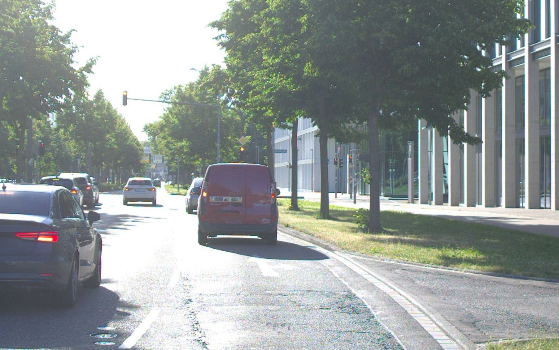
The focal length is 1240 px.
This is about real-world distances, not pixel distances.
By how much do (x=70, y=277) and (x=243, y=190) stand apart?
13.4 m

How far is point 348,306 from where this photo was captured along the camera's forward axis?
1497 centimetres

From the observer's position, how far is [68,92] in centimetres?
5963

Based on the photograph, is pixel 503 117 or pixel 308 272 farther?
pixel 503 117

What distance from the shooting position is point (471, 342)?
38.7 feet

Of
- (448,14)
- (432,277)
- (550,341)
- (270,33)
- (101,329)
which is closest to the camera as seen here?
(550,341)

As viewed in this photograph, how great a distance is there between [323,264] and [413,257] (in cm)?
193

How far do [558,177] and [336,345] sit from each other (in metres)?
49.2

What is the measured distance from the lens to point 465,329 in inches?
504

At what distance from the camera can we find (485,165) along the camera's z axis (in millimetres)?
66102

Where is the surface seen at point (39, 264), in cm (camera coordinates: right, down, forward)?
(-245, 90, 1264)

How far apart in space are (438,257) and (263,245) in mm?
5707

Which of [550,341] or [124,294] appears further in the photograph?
[124,294]

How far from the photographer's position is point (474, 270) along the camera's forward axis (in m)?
19.9

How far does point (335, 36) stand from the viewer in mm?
29255

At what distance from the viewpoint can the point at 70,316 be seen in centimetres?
1351

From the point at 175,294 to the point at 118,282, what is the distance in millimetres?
1877

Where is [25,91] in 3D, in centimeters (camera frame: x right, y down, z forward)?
(-1023, -333, 4977)

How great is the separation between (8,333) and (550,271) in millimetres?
9939

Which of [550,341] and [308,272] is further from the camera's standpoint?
[308,272]

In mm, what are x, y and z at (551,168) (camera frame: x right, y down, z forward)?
(12107, -272, 55017)

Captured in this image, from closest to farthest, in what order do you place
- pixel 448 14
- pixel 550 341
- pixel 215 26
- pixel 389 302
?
pixel 550 341, pixel 389 302, pixel 448 14, pixel 215 26

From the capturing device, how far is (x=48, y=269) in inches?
503
